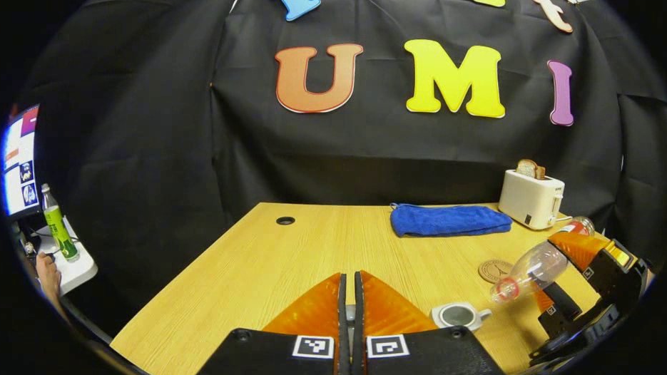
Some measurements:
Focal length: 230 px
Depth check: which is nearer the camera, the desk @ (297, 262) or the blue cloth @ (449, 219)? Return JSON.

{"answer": "desk"}

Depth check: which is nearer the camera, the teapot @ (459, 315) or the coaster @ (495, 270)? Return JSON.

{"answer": "teapot"}

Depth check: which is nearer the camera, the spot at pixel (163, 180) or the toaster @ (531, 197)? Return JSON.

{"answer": "toaster @ (531, 197)"}

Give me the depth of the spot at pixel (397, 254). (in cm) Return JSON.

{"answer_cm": 44.2}

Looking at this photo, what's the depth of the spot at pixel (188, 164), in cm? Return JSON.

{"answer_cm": 67.1}

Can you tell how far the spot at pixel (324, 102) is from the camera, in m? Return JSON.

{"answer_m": 0.676}

